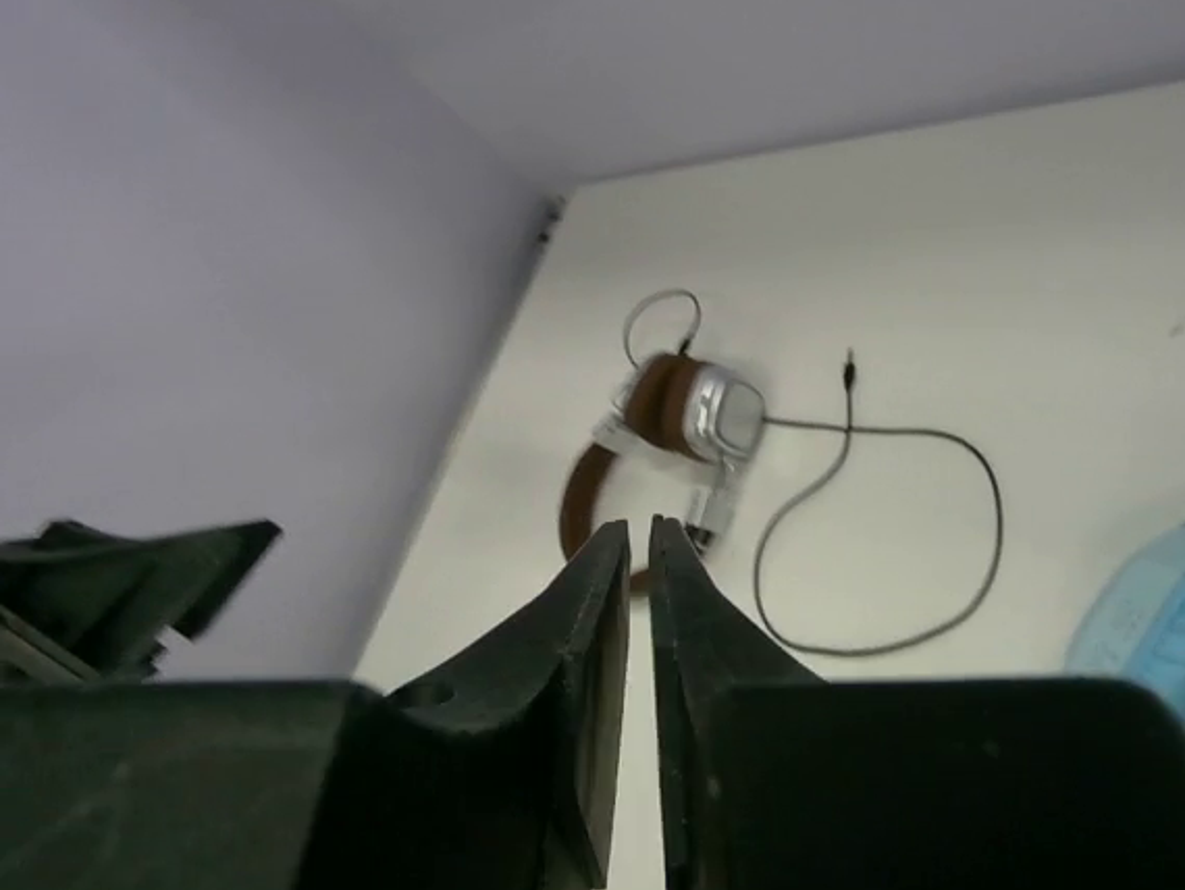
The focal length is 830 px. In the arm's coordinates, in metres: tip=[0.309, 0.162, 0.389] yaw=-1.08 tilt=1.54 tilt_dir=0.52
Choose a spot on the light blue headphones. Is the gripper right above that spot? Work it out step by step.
Light blue headphones: at (1179, 618)
Spot straight below the gripper: (1109, 849)
Offset right in the image ~ 0.069 m
Offset up in the image ~ 0.063 m
Image right, in the arm's axes = (cos(yaw), sin(yaw)) = (cos(-1.08), sin(-1.08)) = (0.471, -0.882)
Image up, in the arm's axes = (-sin(yaw), cos(yaw)) = (0.882, 0.471)
Move = offset right * image right + offset up * image up = 0.069 * (0.471, -0.882) + 0.063 * (0.882, 0.471) = (0.088, -0.031) m
New position = tip + move = (0.309, 0.162) + (0.088, -0.031) = (0.397, 0.131) m
Length of the move = sqrt(0.088**2 + (-0.031)**2) = 0.093 m
Lined up (within 0.02 m)? 0.093 >= 0.02, so no
